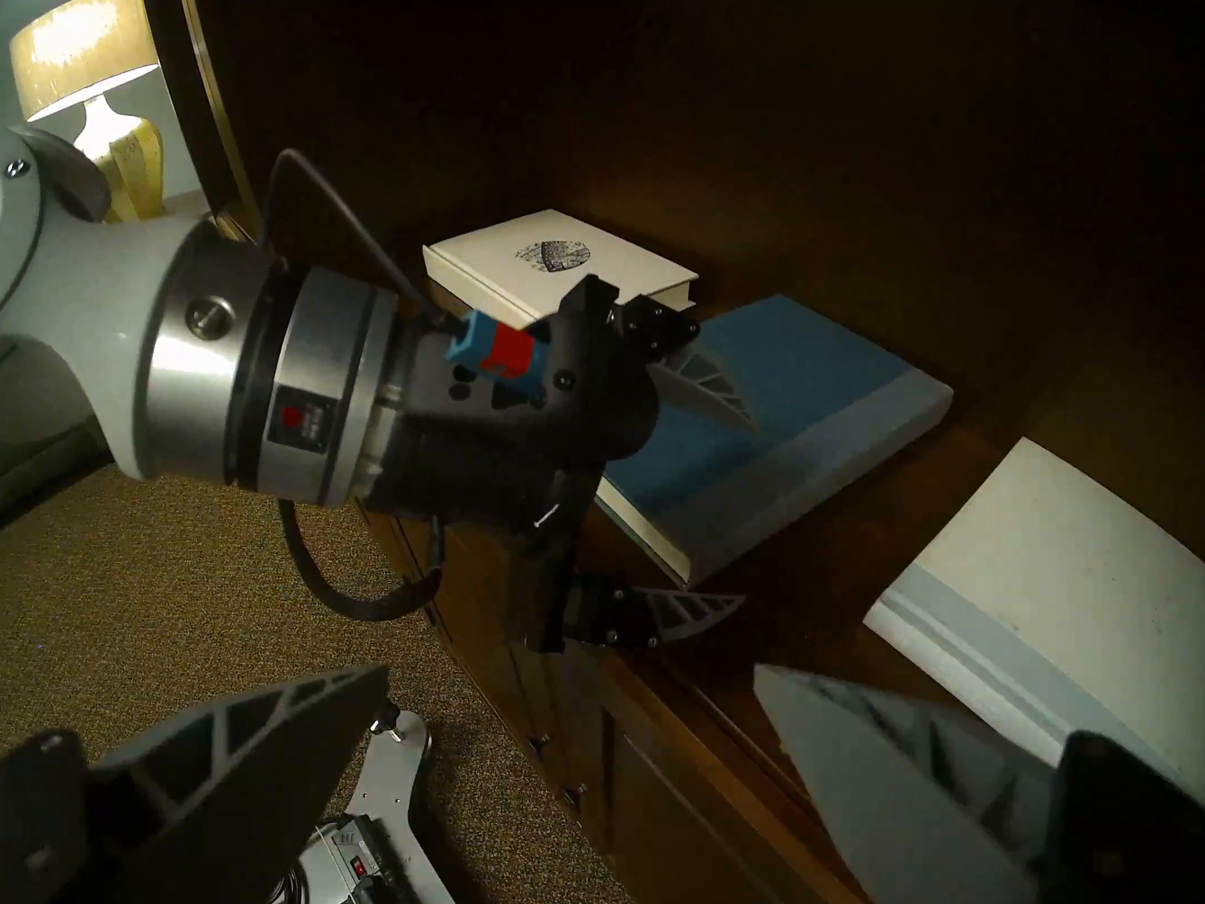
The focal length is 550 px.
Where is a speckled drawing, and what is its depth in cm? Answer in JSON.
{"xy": [552, 253], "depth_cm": 50.7}
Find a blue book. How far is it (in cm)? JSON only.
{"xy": [797, 405], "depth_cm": 33.5}
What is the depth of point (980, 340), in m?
0.320
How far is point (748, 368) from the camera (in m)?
0.363
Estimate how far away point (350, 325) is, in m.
0.145
